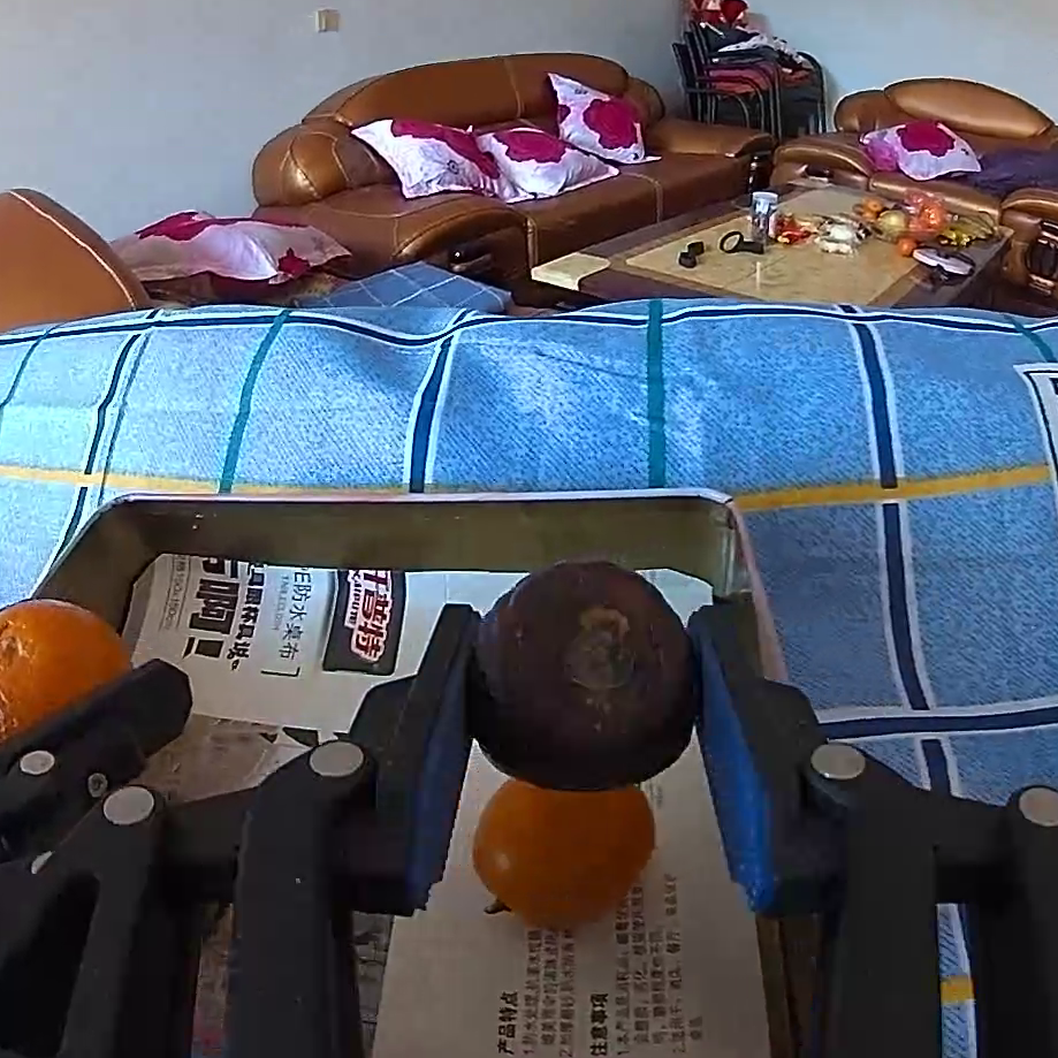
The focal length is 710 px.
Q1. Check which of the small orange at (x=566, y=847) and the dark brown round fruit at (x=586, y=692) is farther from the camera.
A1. the small orange

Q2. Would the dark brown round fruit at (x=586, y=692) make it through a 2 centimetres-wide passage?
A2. nope

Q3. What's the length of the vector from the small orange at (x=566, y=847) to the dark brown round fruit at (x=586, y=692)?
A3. 5.0 centimetres

